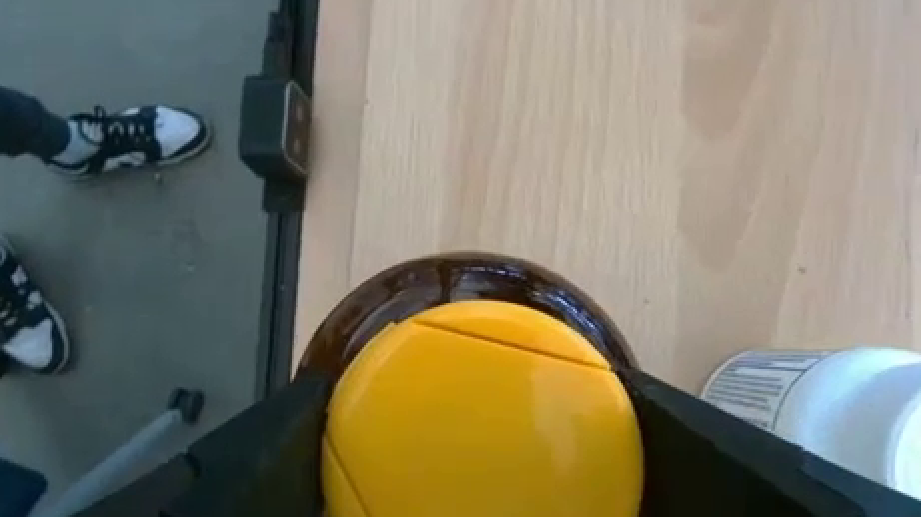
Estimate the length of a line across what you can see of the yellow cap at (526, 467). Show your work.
Real size ≈ 4.4 cm
Endpoints: (322, 467), (642, 467)
Apparent size = 642 - 322 = 320 px
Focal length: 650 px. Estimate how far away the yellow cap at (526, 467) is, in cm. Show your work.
Depth = focal length * real size / apparent size = 650 * 4.4 / 320 = 8.9 cm
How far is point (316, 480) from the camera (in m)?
0.09
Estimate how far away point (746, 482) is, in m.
0.07
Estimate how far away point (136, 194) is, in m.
1.20
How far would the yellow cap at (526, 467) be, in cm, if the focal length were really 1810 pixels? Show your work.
Depth = focal length * real size / apparent size = 1810 * 4.4 / 320 = 24.9 cm
